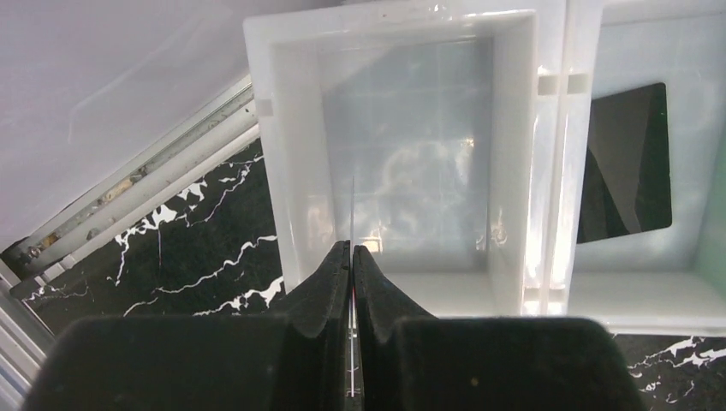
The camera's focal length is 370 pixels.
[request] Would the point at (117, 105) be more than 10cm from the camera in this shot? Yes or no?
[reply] Yes
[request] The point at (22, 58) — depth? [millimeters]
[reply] 250mm.
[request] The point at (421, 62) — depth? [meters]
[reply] Maybe 0.212m.
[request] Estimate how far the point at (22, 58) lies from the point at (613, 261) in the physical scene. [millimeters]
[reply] Around 412mm.
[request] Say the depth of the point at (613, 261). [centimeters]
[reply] It's roughly 22.9cm from the lens.
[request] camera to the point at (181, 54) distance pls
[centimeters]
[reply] Somewhere near 23.7cm.
